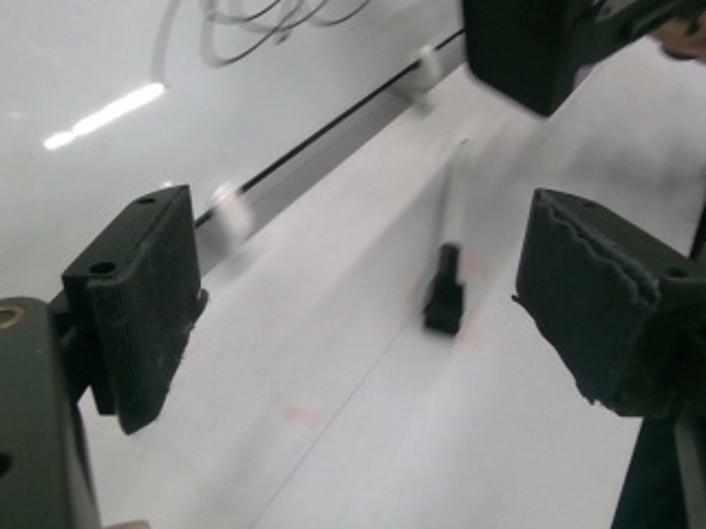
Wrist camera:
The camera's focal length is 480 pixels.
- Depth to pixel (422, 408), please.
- 194 millimeters
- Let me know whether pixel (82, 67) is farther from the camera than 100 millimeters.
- yep
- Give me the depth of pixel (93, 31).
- 146 millimeters
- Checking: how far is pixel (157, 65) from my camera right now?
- 164 millimeters
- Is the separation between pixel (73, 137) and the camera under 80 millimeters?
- nope
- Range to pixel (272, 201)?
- 233 millimeters
